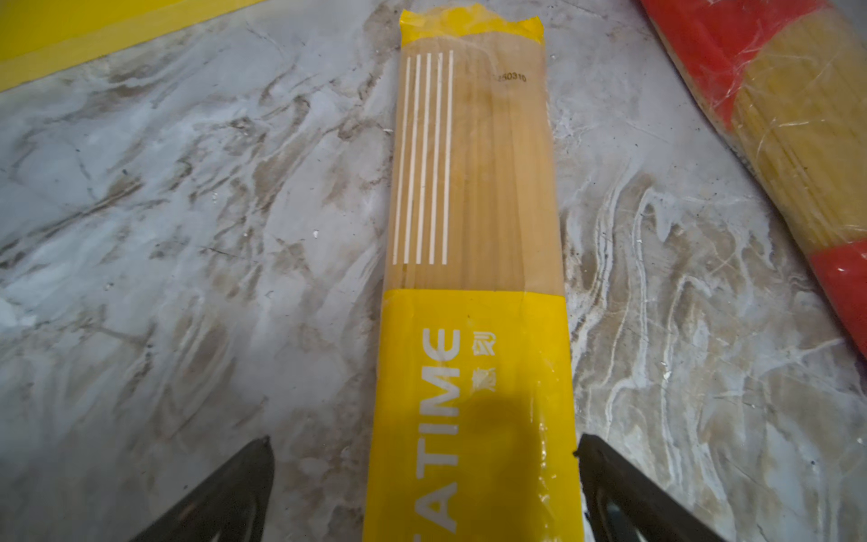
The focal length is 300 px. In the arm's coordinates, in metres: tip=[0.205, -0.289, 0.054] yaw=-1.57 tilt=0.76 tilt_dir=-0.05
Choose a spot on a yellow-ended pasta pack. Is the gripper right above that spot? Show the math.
Yellow-ended pasta pack: at (474, 467)
Going straight down, the gripper lands at: (422, 444)
Error right in the image ≈ 0.019 m
Error up in the image ≈ -0.007 m
Image right, in the arm's axes = (cos(yaw), sin(yaw)) = (cos(-1.57), sin(-1.57)) = (0.001, -1.000)
Image up, in the arm's axes = (-sin(yaw), cos(yaw)) = (1.000, 0.001)
Move = error right × image right + error up × image up = 0.019 × (0.001, -1.000) + (-0.007) × (1.000, 0.001) = (-0.007, -0.019) m
New position = tip + move = (0.205, -0.289) + (-0.007, -0.019) = (0.198, -0.308) m
Length of the move = √((-0.007)² + (-0.019)²) = 0.02025 m
Lined up (within 0.02 m)? 0.02025 ≥ 0.02, so no
